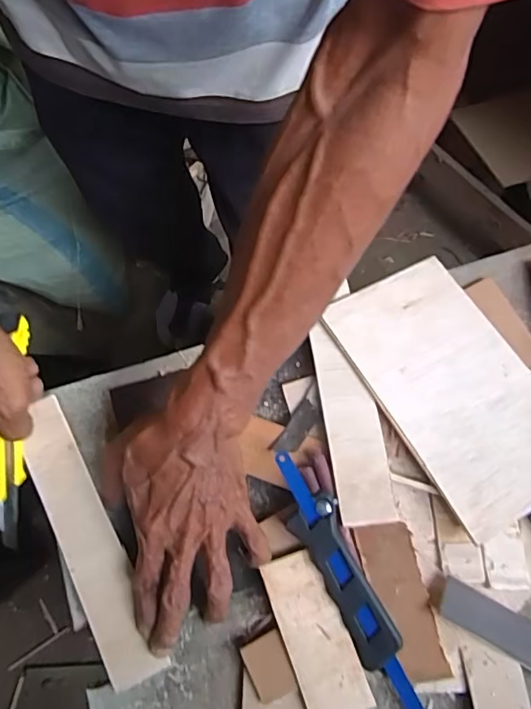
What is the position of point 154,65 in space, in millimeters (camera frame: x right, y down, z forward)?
(-85, -219, 407)

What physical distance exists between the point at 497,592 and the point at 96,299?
0.868m

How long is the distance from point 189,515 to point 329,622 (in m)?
0.130

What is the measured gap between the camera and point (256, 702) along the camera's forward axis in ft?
1.196

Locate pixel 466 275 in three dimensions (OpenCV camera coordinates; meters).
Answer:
(0.184, -0.072, 0.494)

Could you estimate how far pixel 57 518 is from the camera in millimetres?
385

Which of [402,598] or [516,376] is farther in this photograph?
[516,376]

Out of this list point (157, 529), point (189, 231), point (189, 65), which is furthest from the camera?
point (189, 231)

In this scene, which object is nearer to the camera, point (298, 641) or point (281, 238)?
point (281, 238)

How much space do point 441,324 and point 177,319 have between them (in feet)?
2.179

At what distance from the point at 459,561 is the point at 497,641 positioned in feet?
0.181

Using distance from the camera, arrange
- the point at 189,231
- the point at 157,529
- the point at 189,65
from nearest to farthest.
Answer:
the point at 157,529, the point at 189,65, the point at 189,231

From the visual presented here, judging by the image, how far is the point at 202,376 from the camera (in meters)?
0.316

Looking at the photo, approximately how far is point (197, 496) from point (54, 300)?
0.744m

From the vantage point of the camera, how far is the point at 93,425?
43.8 cm

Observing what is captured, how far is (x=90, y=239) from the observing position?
0.986 metres

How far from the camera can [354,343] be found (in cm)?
44.7

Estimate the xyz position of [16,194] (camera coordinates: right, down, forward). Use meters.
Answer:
(-0.415, -0.266, 0.882)

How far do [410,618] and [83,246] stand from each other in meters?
0.833

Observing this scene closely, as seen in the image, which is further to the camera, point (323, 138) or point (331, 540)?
point (331, 540)

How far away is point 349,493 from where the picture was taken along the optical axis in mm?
394

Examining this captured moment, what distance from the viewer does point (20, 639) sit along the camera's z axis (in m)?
0.860

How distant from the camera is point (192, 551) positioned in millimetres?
361
